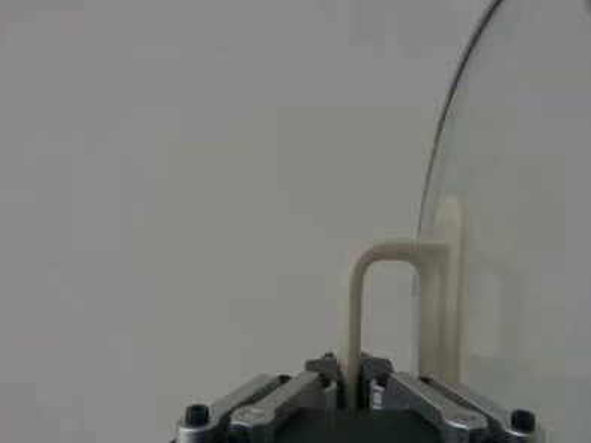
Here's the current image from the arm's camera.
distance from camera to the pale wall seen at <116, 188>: 624 mm
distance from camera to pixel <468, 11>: 541 mm
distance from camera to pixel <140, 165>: 616 mm
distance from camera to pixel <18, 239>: 654 mm
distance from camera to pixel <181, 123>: 605 mm
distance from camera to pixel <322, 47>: 572 mm
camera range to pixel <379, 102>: 559 mm
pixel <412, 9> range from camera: 552 mm
